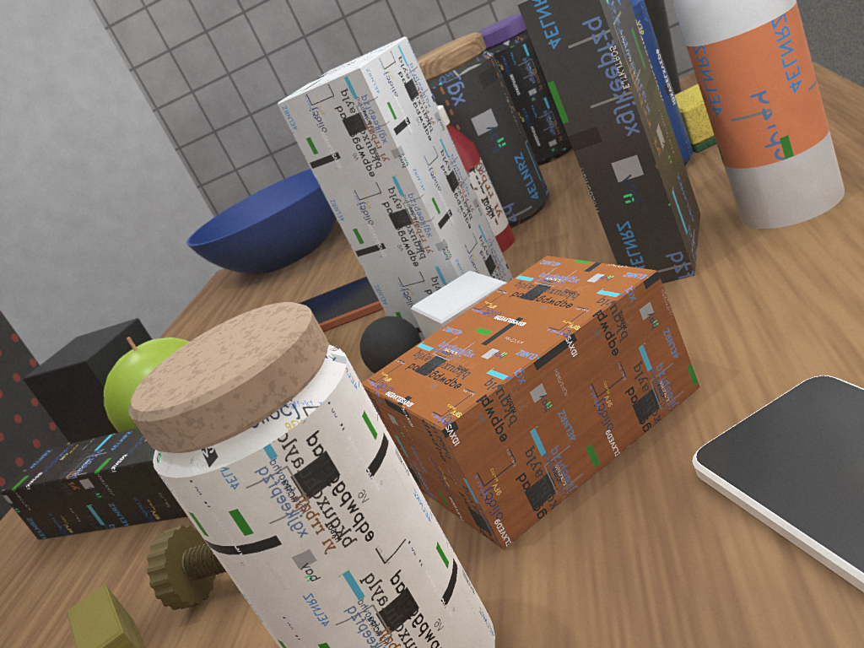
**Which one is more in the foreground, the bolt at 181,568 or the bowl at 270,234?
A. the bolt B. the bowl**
A.

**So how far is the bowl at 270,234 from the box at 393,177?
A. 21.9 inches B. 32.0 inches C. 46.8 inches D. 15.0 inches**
D.

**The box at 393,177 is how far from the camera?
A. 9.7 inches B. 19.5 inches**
B.

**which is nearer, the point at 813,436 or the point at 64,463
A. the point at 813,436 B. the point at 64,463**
A.

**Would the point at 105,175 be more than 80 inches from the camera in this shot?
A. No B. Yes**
B.

